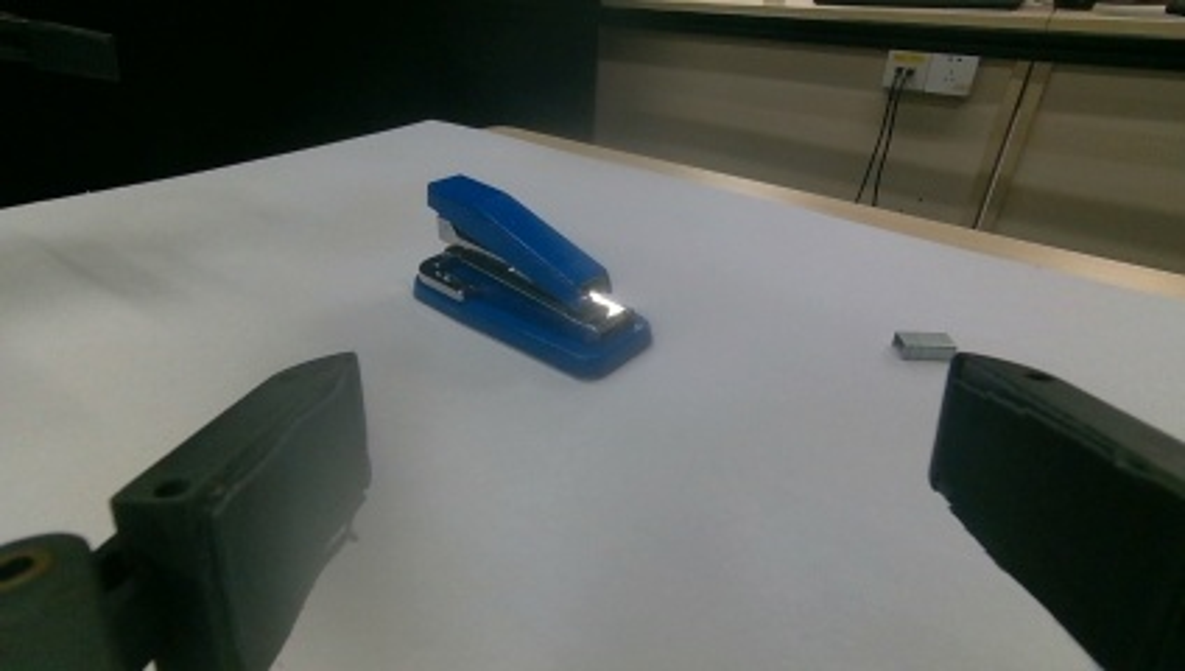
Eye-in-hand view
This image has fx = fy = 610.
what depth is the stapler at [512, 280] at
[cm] 30 centimeters
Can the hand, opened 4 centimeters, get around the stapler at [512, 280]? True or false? false
